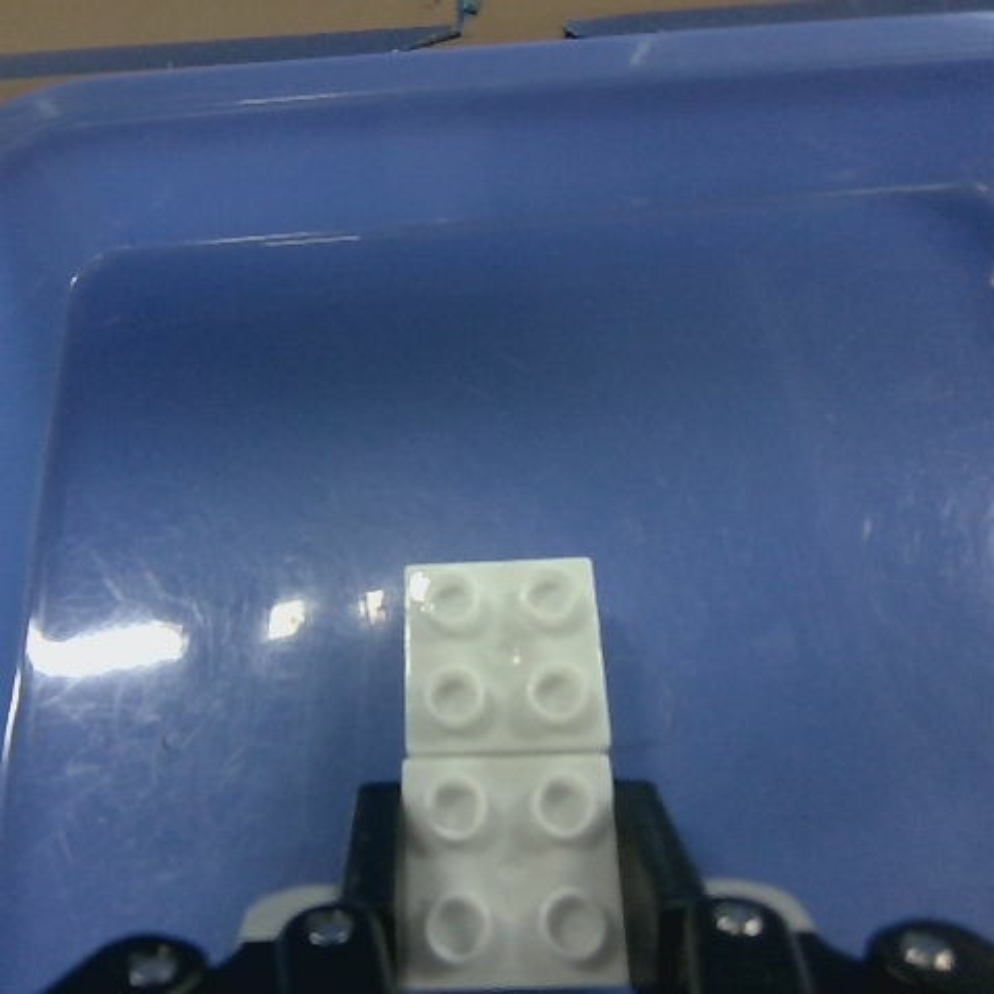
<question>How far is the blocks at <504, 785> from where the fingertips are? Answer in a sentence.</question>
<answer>The distance separating the blocks at <504, 785> from the fingertips is 21mm.</answer>
